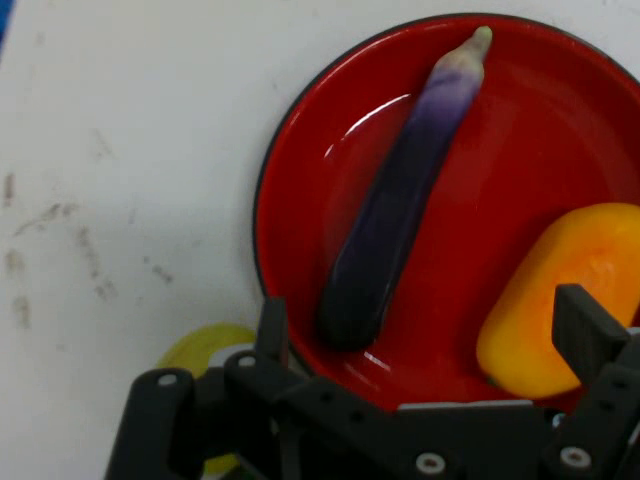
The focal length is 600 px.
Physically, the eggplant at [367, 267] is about 18.1 centimeters in length.
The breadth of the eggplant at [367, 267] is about 3.0 centimeters.
